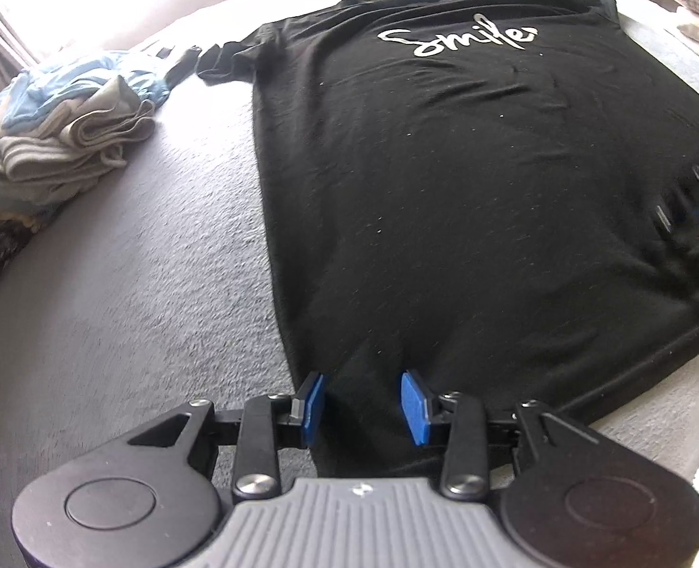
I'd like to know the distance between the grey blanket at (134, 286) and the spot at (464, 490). 25.1 cm
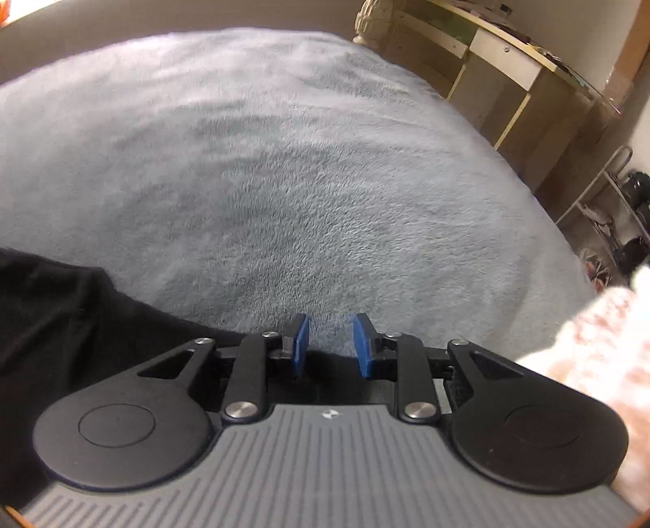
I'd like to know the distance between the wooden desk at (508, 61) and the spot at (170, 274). 109.5 cm
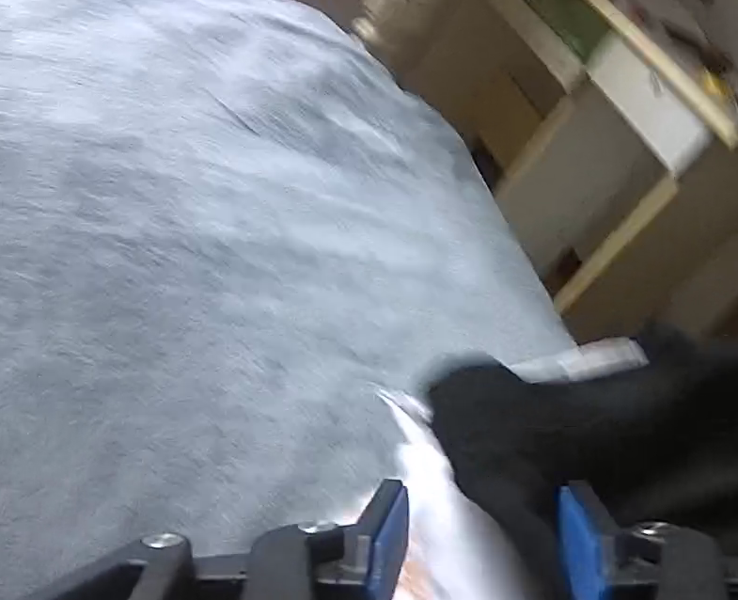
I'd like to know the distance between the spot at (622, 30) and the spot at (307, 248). 89.6 cm
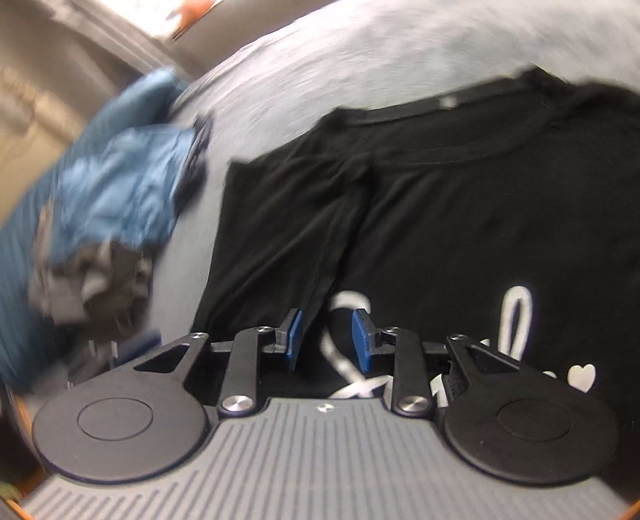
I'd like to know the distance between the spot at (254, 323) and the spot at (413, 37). 36.8 cm
